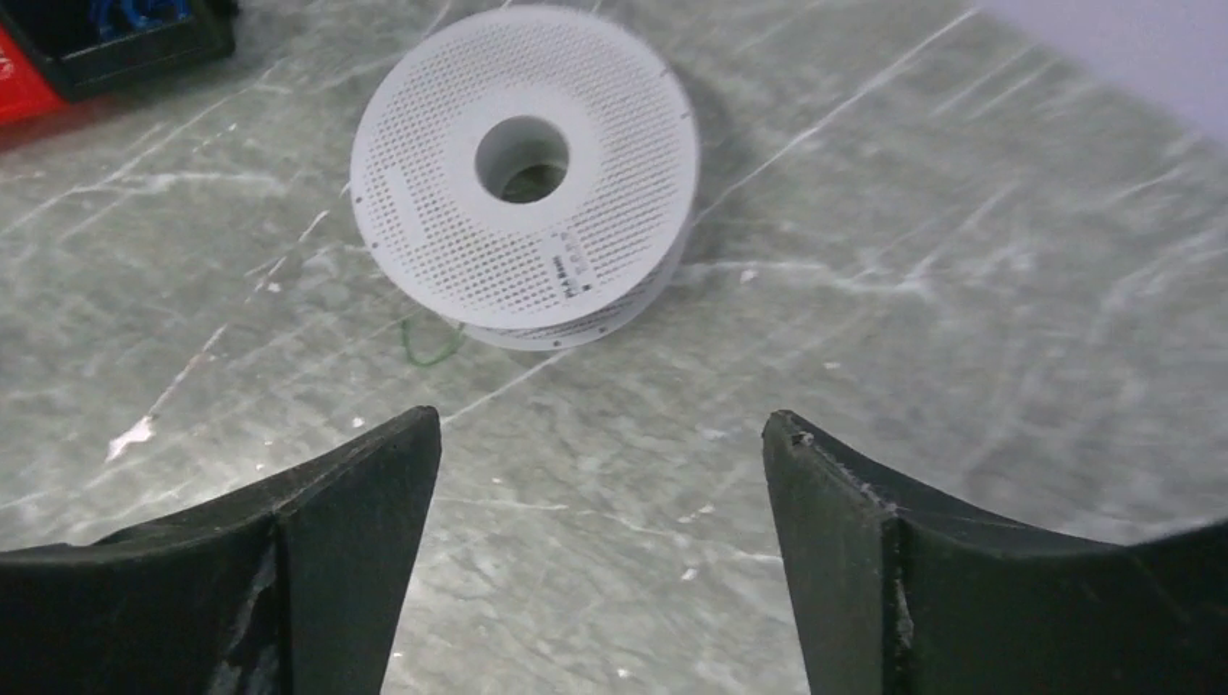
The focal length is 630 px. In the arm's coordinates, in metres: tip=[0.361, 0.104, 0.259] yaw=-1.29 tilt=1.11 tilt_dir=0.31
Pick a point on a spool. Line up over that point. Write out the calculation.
Spool: pixel (530, 97)
Going straight down, the gripper lands at: (636, 468)
Offset right in the picture ≈ -0.060 m
Offset up in the picture ≈ 0.209 m
Picture right, in the arm's axes = (cos(yaw), sin(yaw)) = (cos(-1.29), sin(-1.29)) = (0.277, -0.961)
Picture up, in the arm's axes = (-sin(yaw), cos(yaw)) = (0.961, 0.277)
Move = offset right × picture right + offset up × picture up = -0.060 × (0.277, -0.961) + 0.209 × (0.961, 0.277) = (0.184, 0.116) m
New position = tip + move = (0.361, 0.104) + (0.184, 0.116) = (0.545, 0.220) m
Length of the move = √(0.184² + 0.116²) = 0.218 m
Lined up to begin with (within 0.02 m)? 0.218 ≥ 0.02, so no
